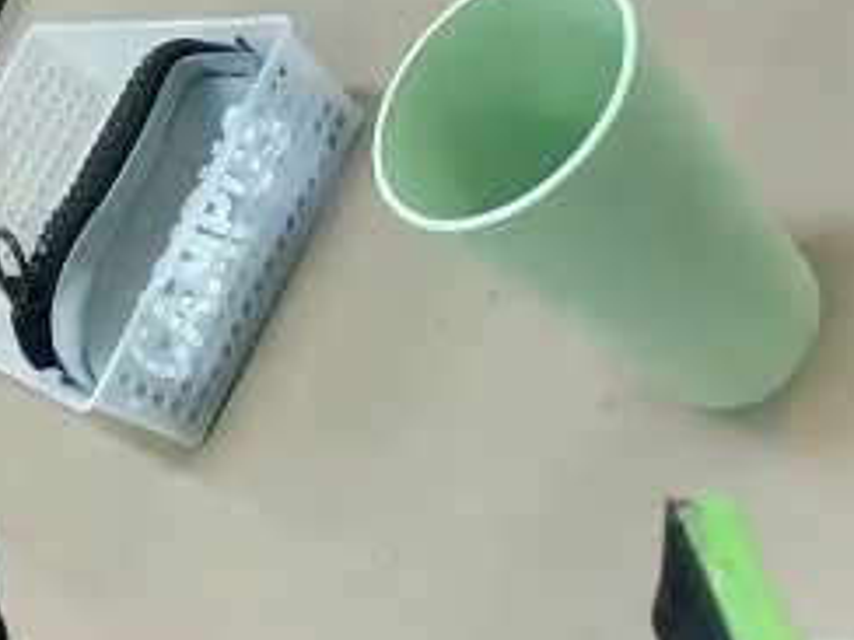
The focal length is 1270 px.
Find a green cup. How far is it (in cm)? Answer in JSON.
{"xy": [621, 194], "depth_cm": 31.5}
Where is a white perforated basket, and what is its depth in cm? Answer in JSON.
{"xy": [285, 141], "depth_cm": 60.4}
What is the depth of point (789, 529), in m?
0.376
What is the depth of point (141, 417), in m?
0.566
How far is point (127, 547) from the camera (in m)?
0.595
